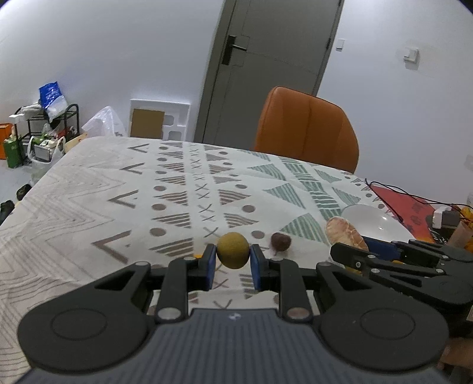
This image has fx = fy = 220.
- Between the small round olive-yellow fruit @ <233, 250> and the dark brown round fruit @ <281, 242>, which is further from where the shot was taken?
- the dark brown round fruit
- What is the distance between the camera and the patterned white tablecloth @ <118, 189>?
- approximately 0.288 metres
- Width of the dark brown round fruit @ <281, 242> please.
- approximately 0.026 metres
